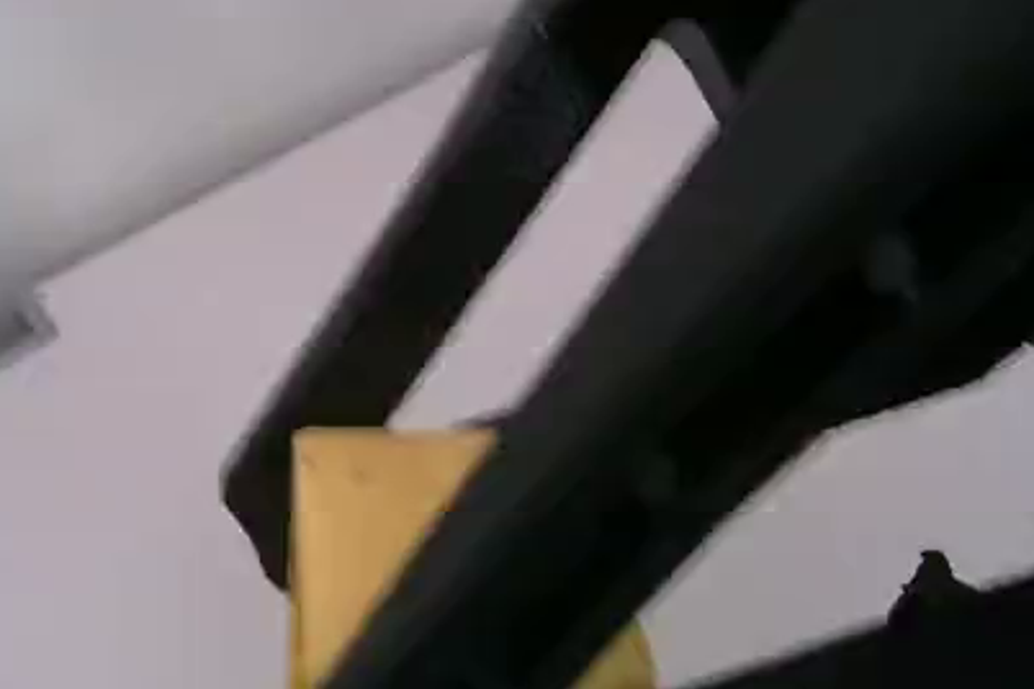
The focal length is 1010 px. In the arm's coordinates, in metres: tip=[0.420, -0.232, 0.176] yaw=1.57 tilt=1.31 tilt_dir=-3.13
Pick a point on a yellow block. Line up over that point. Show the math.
Yellow block: pixel (353, 536)
Where the gripper would land: (410, 638)
Error right in the picture: about -0.003 m
Error up in the picture: about -0.003 m
Picture right, in the arm's axes = (cos(yaw), sin(yaw)) = (cos(1.57), sin(1.57)) = (0.001, 1.000)
Picture up, in the arm's axes = (-sin(yaw), cos(yaw)) = (-1.000, 0.001)
Move = error right * picture right + error up * picture up = -0.003 * (0.001, 1.000) + (-0.003) * (-1.000, 0.001) = (0.003, -0.003) m
New position = tip + move = (0.420, -0.232) + (0.003, -0.003) = (0.423, -0.235) m
Length of the move = sqrt(0.003^2 + (-0.003)^2) = 0.004 m
Lined up to begin with (within 0.02 m)? 0.004 < 0.02, so yes
